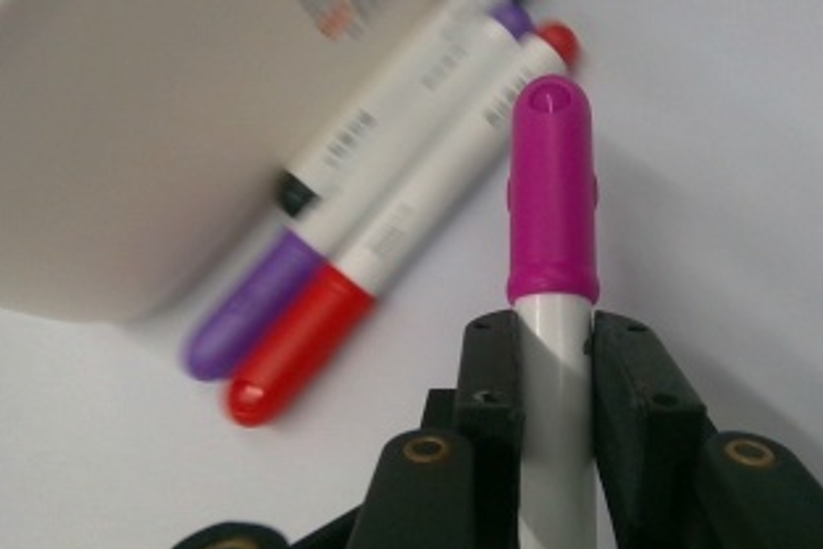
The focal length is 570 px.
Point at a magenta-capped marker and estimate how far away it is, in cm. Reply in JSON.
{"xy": [550, 185], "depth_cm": 10.3}
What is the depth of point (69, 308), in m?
0.145
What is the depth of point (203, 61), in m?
0.122
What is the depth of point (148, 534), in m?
0.152
